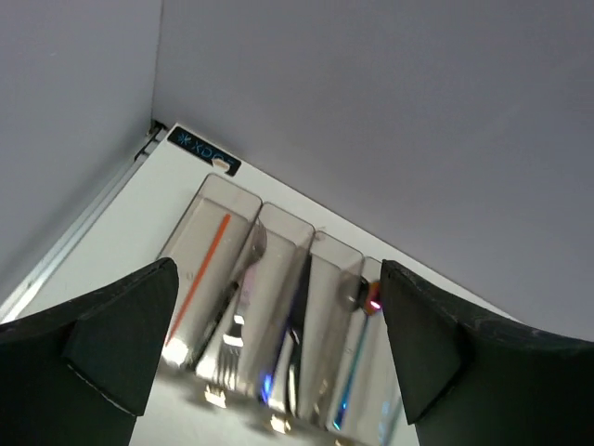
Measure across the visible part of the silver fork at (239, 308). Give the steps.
Real span ~ 21.3 cm
Opposite edges: (223, 386), (258, 223)
Span in pixels = sqrt((258 - 223)**2 + (386 - 223)**2) = 167 px
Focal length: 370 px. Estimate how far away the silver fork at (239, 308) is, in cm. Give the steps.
Depth = focal length * real span / span in pixels = 370 * 21.3 / 167 = 47.2 cm
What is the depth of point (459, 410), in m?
0.078
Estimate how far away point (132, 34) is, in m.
0.372
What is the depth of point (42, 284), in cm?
39.0
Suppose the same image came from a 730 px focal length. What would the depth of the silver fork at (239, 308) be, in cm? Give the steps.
Depth = focal length * real span / span in pixels = 730 * 21.3 / 167 = 93.1 cm
